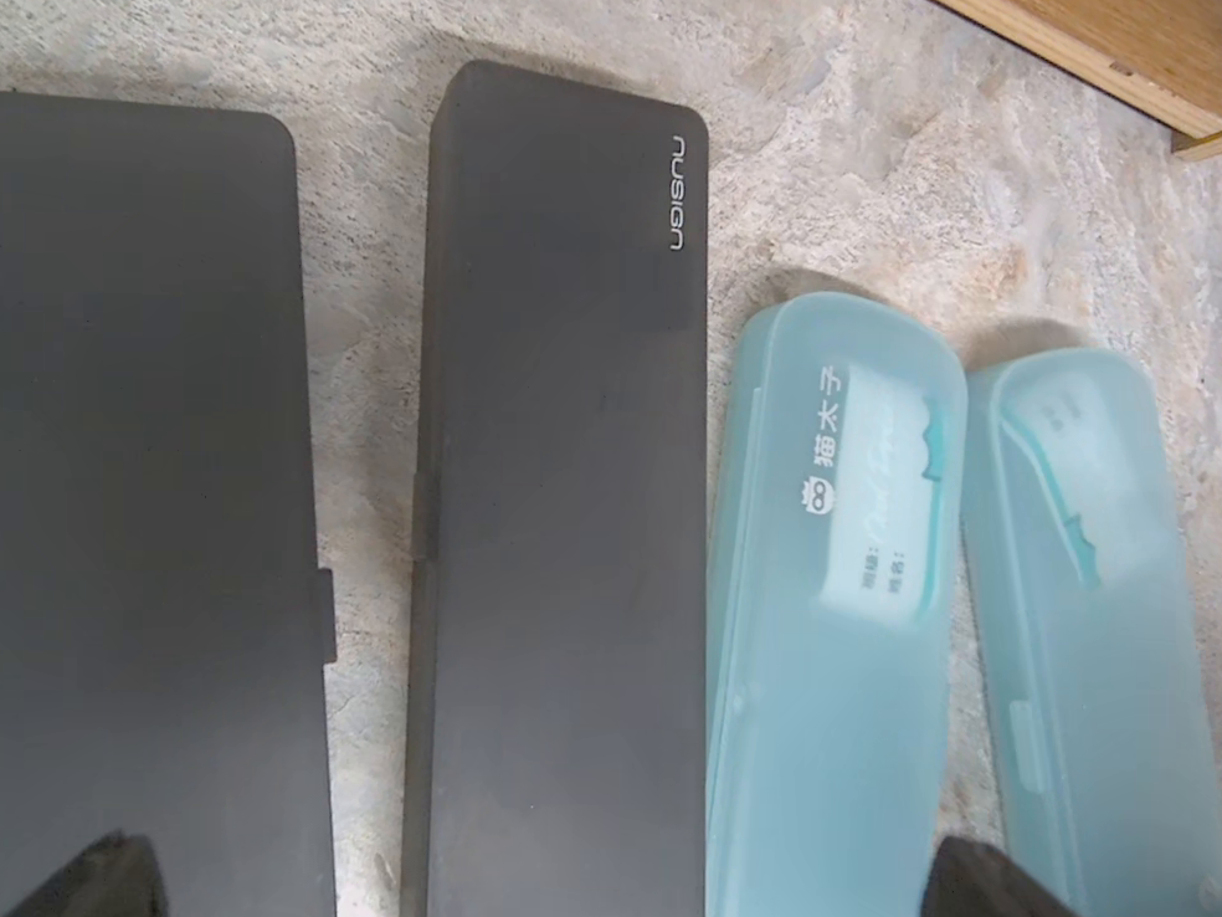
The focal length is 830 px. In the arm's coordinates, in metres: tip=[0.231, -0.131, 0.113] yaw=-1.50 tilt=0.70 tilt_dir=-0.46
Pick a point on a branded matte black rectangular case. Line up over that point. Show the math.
Branded matte black rectangular case: pixel (558, 522)
Going straight down, the gripper lands at: (369, 687)
Offset right in the image: about 0.038 m
Offset up in the image: about 0.034 m
Image right, in the arm's axes = (cos(yaw), sin(yaw)) = (cos(-1.50), sin(-1.50)) = (0.071, -0.997)
Image up, in the arm's axes = (-sin(yaw), cos(yaw)) = (0.997, 0.071)
Move = offset right * image right + offset up * image up = 0.038 * (0.071, -0.997) + 0.034 * (0.997, 0.071) = (0.037, -0.035) m
Goal = tip + move = (0.231, -0.131) + (0.037, -0.035) = (0.268, -0.166) m
Distance to move = sqrt(0.037^2 + (-0.035)^2) = 0.051 m
Lined up before moving (within 0.02 m)? 0.051 >= 0.02, so no
